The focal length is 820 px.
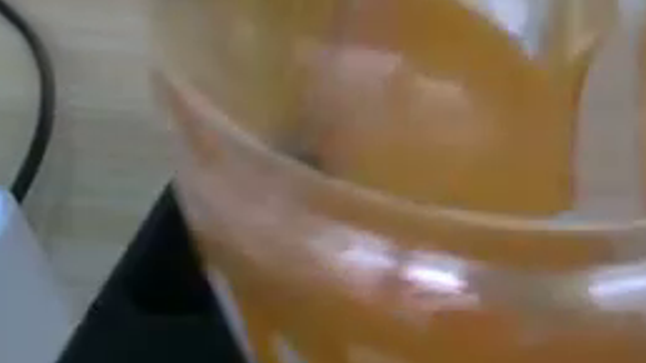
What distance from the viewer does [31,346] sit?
19.3 cm

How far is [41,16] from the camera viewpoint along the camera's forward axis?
0.36 metres

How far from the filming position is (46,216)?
0.27 meters

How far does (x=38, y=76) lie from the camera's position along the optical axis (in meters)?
0.33

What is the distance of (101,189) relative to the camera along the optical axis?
281 mm

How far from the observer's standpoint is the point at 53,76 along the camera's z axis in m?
0.33

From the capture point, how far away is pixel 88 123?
0.30 metres

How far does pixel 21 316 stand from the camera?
7.37 inches

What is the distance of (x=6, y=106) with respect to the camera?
0.32 meters
